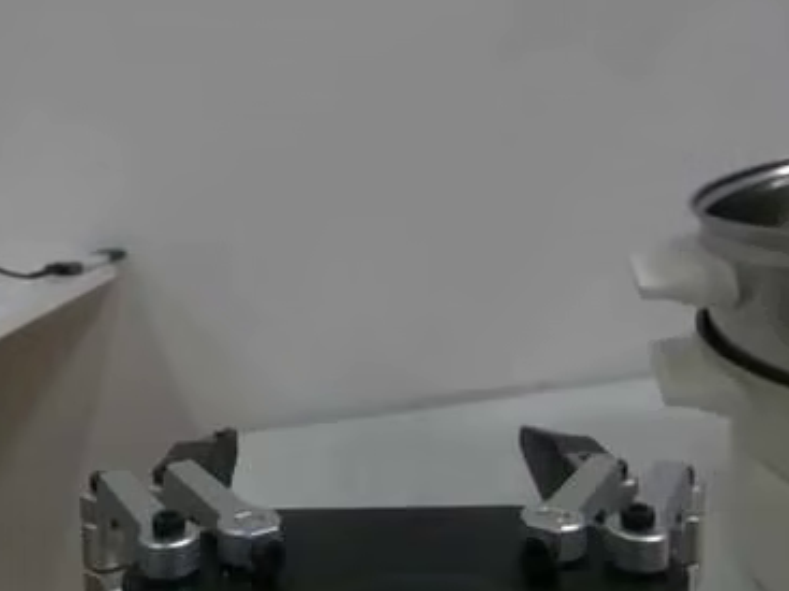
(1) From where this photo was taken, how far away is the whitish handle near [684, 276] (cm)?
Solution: 36.0
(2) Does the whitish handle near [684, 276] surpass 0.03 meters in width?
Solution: Yes
